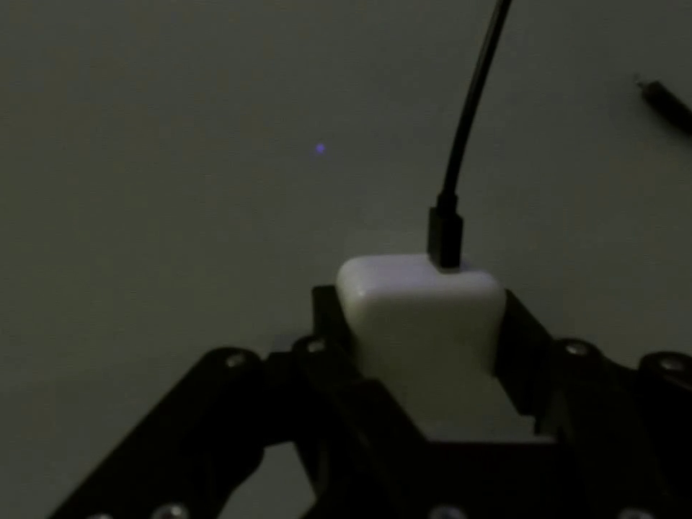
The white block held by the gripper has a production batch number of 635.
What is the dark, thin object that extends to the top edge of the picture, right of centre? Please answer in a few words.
A black cable
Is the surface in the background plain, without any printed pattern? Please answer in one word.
Yes
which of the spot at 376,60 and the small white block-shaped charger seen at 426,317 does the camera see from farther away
the spot at 376,60
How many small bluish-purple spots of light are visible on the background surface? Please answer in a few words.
One spot
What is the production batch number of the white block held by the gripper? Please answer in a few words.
635
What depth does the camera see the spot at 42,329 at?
204mm
